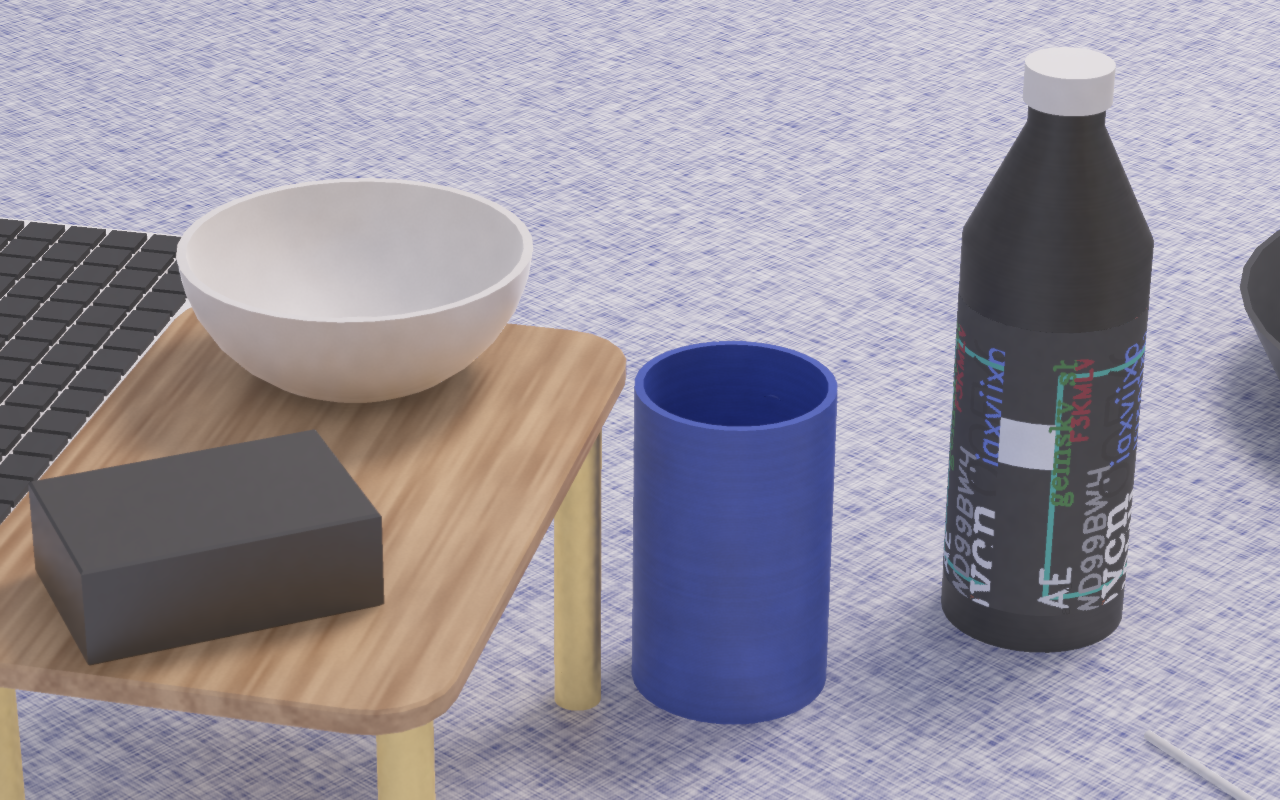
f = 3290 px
### distance from camera to the bowl near <355, 275>?
roughly 109.5 centimeters

### Find which of the box near <205, 545> and the mug near <732, 530> lies farther from the camera.
the mug

### From where the camera stands, is point <833, 103> or point <1012, 273> closer?
point <1012, 273>

### Okay, how far behind the bottle near <1048, 375> does point <1161, 182> sit?
roughly 43.2 centimeters

